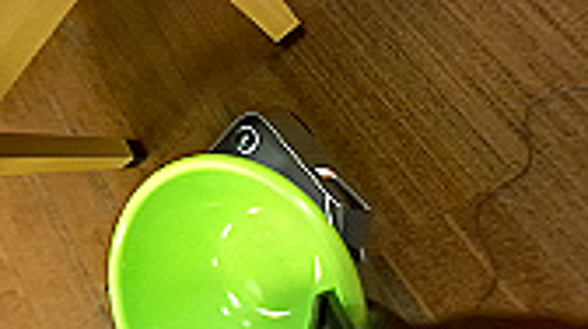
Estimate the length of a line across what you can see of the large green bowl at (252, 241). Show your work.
Physical size: about 11.4 cm
Edges: (113, 241), (341, 241)
Size in pixels = 341 - 113 = 228 px
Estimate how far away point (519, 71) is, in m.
0.69
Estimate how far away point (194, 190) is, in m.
0.17
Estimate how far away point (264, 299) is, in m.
0.18
